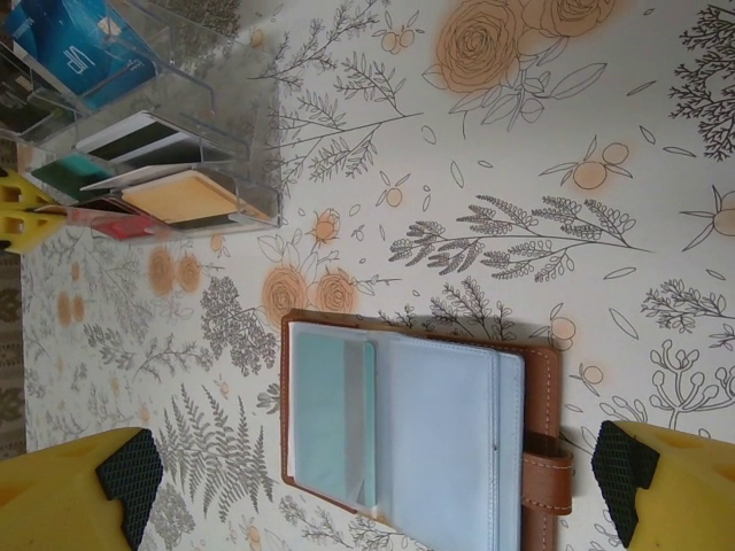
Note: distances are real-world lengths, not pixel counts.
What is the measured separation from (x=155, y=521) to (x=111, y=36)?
37.6 centimetres

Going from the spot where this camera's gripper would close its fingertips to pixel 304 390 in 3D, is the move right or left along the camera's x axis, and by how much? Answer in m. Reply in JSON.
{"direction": "left", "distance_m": 0.038}

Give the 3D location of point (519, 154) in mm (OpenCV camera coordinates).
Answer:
(62, -50, 185)

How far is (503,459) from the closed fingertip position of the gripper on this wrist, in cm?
10.8

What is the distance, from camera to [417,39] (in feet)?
0.694

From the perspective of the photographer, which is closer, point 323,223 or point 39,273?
point 323,223

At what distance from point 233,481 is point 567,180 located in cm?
28.8

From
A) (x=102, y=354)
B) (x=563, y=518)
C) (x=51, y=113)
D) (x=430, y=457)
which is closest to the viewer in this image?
(x=563, y=518)

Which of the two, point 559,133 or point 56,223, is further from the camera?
point 56,223

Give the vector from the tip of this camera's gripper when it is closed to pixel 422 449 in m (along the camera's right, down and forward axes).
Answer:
(0.022, 0.044, 0.112)

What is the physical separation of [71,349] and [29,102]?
303 mm

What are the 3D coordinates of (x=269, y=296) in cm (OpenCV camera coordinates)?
(-6.4, 1.4, 28.2)

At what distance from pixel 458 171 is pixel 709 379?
0.123m

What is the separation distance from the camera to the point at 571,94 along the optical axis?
6.78 inches

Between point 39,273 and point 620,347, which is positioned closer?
point 620,347

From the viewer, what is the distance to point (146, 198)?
27.5 cm

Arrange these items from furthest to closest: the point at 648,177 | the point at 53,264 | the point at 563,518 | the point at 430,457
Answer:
the point at 53,264, the point at 430,457, the point at 563,518, the point at 648,177

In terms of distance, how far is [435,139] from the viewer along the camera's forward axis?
0.208m

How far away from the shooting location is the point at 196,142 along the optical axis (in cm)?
23.3

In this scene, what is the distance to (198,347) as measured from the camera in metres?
0.333

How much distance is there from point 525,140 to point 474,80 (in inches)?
1.45

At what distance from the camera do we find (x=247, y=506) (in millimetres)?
305

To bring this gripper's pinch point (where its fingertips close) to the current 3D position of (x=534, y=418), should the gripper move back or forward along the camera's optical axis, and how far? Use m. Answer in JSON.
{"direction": "forward", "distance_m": 0.087}

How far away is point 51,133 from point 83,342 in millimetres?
252

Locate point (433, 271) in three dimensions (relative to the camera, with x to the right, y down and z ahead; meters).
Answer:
(0.029, -0.002, 0.212)

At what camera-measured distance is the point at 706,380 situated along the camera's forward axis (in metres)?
0.150

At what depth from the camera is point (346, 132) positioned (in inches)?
9.46
